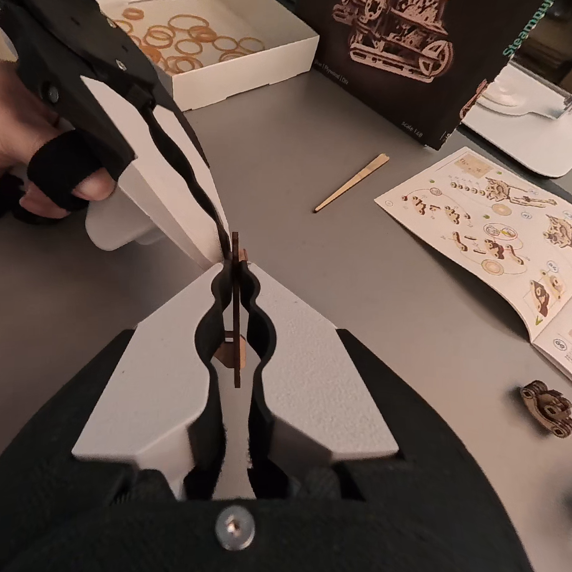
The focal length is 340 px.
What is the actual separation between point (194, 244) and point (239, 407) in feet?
0.313

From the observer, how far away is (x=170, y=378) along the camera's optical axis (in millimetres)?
76

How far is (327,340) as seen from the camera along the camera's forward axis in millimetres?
94

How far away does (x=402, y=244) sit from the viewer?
277 millimetres

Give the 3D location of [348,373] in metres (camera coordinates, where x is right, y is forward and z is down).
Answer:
(0.014, 0.084, 0.021)

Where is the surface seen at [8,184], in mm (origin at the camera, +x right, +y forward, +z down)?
(-166, 182, -61)

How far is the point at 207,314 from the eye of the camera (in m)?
0.099

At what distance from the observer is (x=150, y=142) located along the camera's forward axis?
0.479 feet

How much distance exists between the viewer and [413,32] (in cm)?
29.9

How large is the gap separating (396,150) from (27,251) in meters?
0.317

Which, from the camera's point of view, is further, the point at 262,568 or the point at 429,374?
the point at 429,374

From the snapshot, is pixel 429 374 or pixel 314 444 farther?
pixel 429 374

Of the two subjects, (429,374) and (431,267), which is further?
(431,267)

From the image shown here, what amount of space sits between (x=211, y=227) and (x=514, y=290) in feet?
0.729

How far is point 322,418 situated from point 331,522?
0.072 ft

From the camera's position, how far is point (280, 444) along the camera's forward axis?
0.229ft

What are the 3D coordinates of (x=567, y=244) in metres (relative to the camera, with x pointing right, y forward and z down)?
(0.217, 0.300, -0.032)

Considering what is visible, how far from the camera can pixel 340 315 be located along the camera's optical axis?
230 mm

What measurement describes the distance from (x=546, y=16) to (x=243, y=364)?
10.469ft

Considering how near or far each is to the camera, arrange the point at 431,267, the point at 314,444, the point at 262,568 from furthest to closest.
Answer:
the point at 431,267, the point at 314,444, the point at 262,568

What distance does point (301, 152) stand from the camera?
0.303 m

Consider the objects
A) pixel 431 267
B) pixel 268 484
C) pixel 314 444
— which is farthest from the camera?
pixel 431 267

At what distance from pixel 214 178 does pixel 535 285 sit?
0.814 feet
